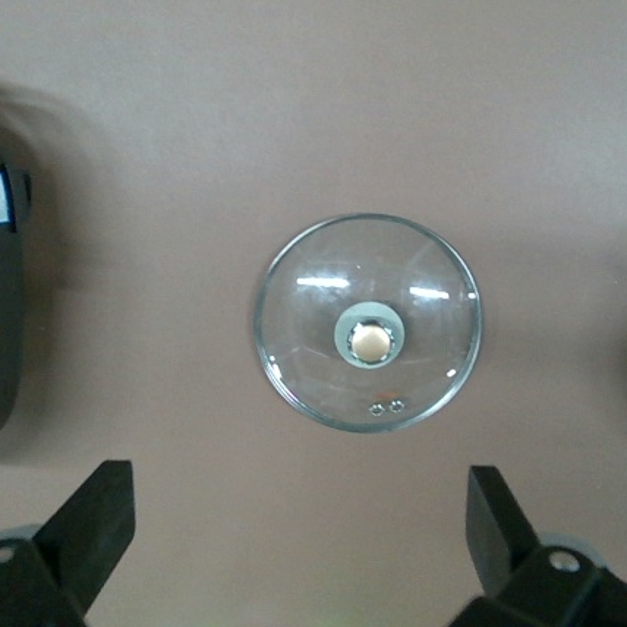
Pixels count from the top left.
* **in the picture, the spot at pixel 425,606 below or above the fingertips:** below
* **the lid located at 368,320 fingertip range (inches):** 16.0
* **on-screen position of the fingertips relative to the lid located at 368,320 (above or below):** below
